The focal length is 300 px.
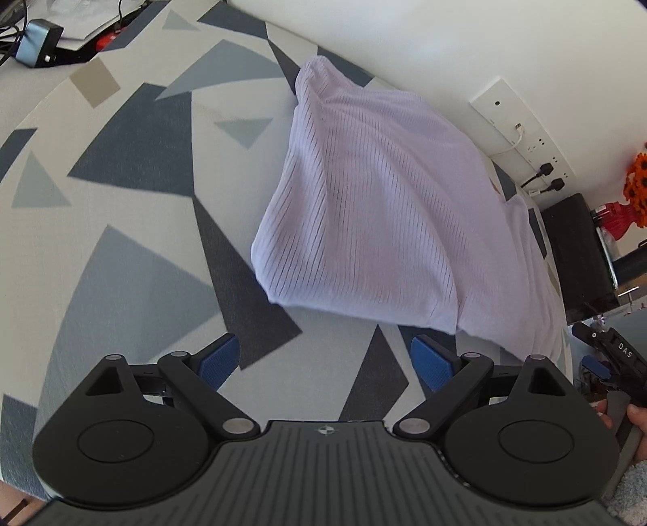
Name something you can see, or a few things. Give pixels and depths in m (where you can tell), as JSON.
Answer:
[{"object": "table", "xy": [134, 226], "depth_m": 0.178}, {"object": "small grey box", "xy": [39, 44]}]

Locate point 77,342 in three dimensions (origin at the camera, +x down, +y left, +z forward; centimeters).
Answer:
(4.6, 15.0, 13.3)

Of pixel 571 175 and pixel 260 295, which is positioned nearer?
pixel 260 295

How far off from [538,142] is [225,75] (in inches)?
25.66

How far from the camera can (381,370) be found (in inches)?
9.43

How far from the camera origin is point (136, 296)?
0.164 metres

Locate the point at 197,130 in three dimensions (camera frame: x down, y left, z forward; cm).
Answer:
(-12.0, 11.2, 23.1)

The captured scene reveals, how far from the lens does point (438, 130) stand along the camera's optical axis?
348 millimetres

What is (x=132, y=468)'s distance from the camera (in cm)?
3.9

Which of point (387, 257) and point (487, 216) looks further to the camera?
point (487, 216)

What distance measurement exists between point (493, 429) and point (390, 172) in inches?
9.51

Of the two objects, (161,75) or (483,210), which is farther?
(483,210)

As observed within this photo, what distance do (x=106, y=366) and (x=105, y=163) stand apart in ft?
0.598

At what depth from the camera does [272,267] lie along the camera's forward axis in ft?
0.587

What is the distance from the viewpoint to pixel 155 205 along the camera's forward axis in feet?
0.627

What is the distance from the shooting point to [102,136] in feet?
0.601

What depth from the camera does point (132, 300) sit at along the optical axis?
0.162 metres

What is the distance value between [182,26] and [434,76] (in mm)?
418
